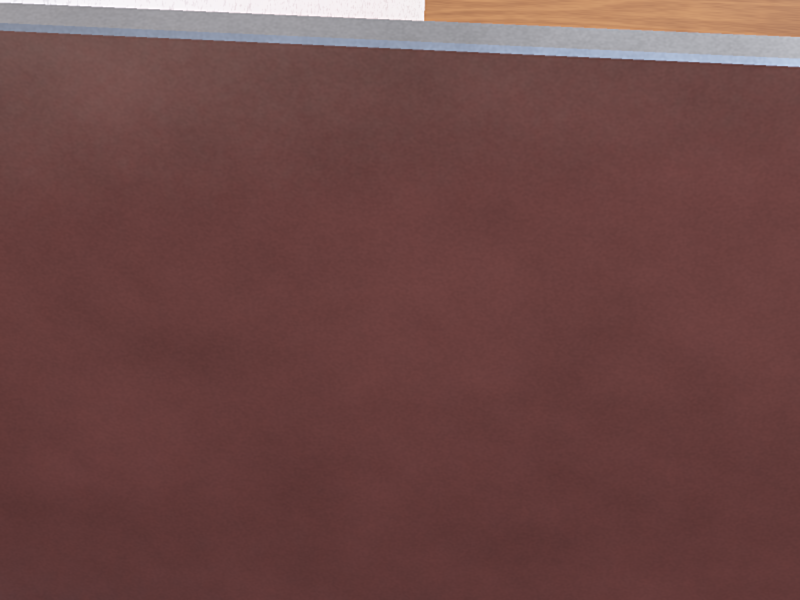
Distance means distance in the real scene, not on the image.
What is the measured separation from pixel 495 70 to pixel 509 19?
8.360 ft

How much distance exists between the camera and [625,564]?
44.6 centimetres

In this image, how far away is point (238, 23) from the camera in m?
0.34

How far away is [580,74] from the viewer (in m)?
0.34

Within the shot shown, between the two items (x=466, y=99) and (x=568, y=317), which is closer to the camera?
(x=466, y=99)

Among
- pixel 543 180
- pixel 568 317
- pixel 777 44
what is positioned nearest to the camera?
pixel 777 44

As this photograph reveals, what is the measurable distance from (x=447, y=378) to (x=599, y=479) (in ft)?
0.15

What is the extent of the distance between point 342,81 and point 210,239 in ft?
0.17

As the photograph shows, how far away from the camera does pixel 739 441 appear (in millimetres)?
408

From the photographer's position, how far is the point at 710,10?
2.78 meters

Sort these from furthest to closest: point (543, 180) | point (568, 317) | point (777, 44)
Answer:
point (568, 317) → point (543, 180) → point (777, 44)

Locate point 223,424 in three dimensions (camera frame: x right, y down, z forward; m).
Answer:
(-0.040, 0.028, 0.424)

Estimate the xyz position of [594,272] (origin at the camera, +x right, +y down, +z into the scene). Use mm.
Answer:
(39, -5, 374)

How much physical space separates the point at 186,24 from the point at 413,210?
0.06 metres

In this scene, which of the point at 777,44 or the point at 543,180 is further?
the point at 543,180

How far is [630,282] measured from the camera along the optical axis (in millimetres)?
375

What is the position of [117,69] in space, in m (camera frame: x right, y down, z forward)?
(-0.053, -0.043, 0.350)

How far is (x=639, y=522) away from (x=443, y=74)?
139mm

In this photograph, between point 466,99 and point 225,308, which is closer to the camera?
point 466,99

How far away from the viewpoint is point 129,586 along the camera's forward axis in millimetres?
477

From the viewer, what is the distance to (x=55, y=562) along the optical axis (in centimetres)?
47.3

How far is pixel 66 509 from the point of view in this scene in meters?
0.46

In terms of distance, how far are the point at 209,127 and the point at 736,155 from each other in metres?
0.10
